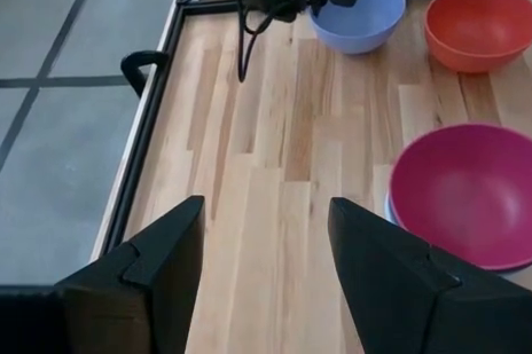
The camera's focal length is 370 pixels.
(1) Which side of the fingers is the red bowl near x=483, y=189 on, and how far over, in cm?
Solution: Right 25.7 cm.
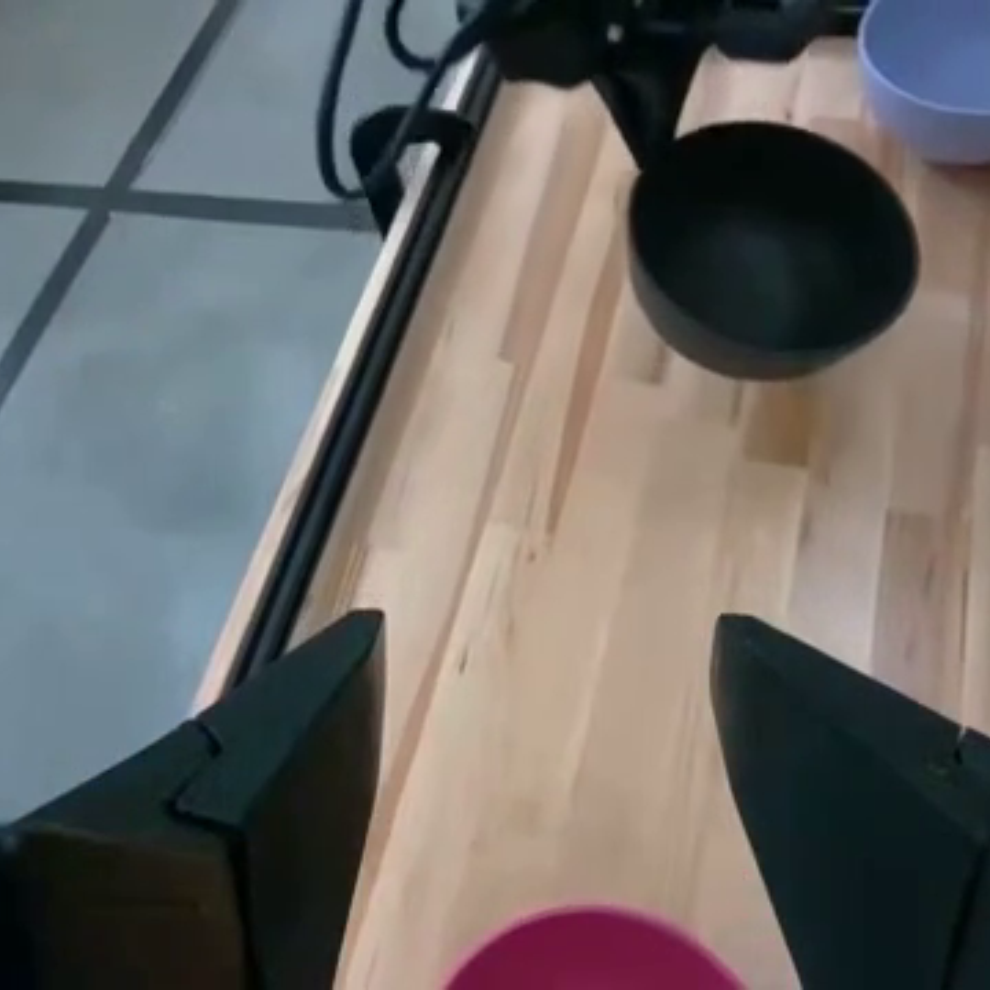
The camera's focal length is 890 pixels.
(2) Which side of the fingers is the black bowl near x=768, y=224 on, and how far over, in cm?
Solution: Right 14.4 cm.
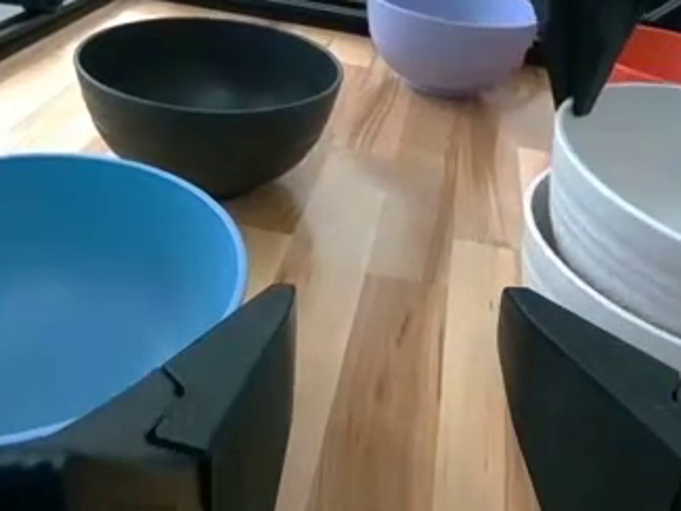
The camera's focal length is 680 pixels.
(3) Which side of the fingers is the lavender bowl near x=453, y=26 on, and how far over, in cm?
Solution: Right 6.7 cm.
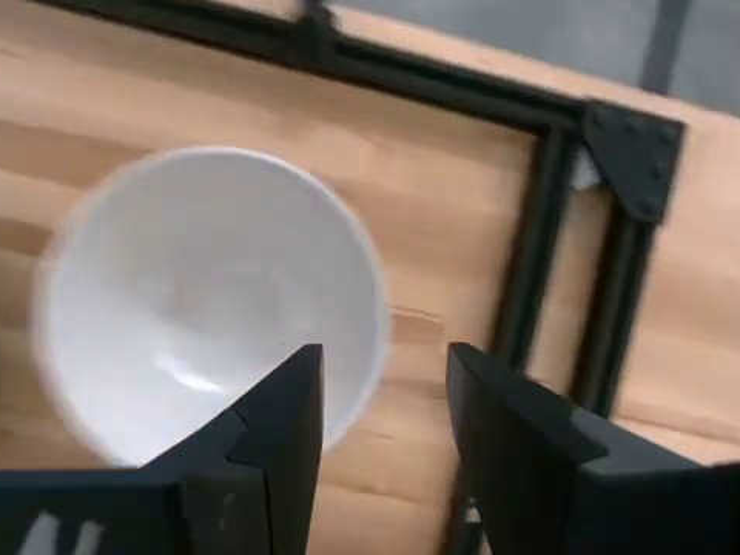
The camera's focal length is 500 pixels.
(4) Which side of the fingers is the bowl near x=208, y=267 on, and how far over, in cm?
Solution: Left 9.0 cm.
